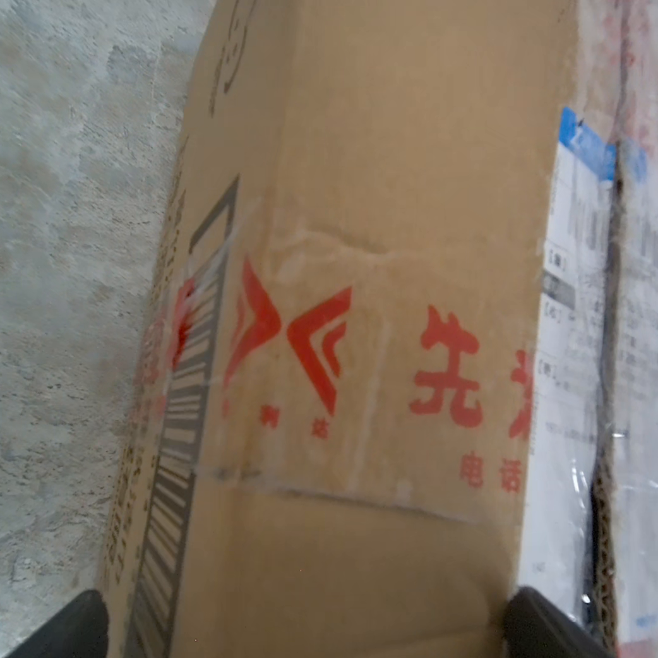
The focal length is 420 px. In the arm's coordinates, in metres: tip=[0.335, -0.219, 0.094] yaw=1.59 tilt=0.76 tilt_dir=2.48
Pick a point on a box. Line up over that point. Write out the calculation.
Box: pixel (314, 537)
Spot straight below the gripper: (300, 614)
Error right in the picture ≈ -0.014 m (measured parallel to the ground, though from here the point appears right of the landing spot)
Error up in the picture ≈ 0.023 m
Picture right, in the arm's axes = (cos(yaw), sin(yaw)) = (cos(1.59), sin(1.59)) = (-0.019, 1.000)
Picture up, in the arm's axes = (-sin(yaw), cos(yaw)) = (-1.000, -0.019)
Move = error right × picture right + error up × picture up = -0.014 × (-0.019, 1.000) + 0.023 × (-1.000, -0.019) = (-0.023, -0.014) m
New position = tip + move = (0.335, -0.219) + (-0.023, -0.014) = (0.312, -0.233) m
Distance to move = √((-0.023)² + (-0.014)²) = 0.027 m
Lined up to begin with (within 0.02 m)? 0.027 ≥ 0.02, so no
